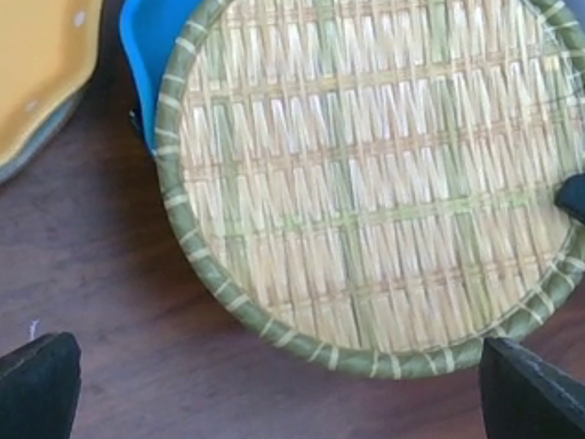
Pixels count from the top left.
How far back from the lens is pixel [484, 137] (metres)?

0.282

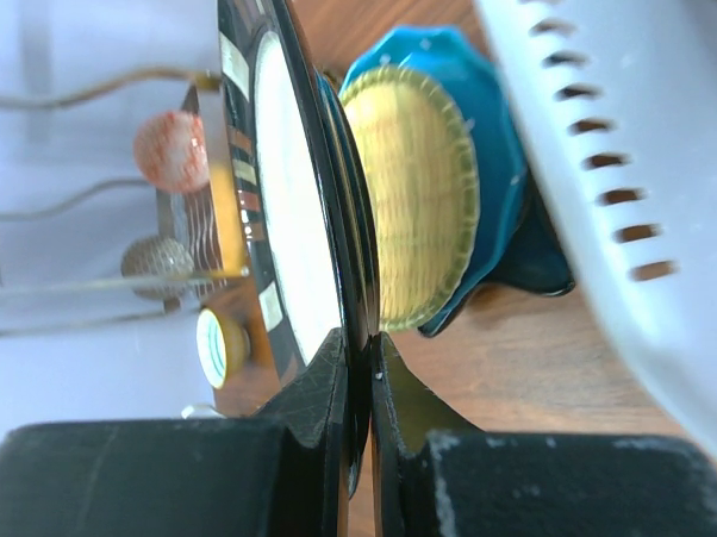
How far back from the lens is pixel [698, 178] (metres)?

0.164

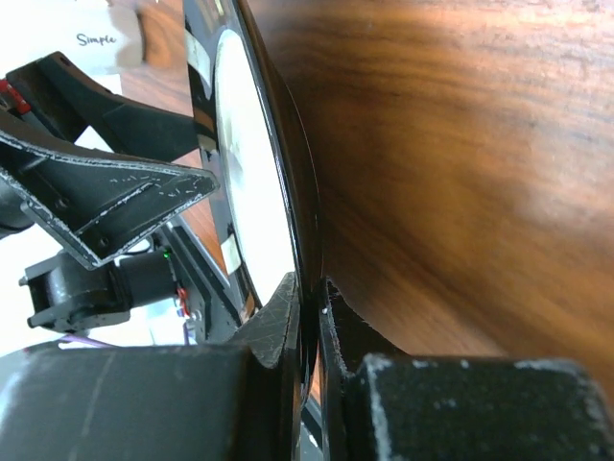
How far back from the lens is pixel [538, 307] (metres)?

0.121

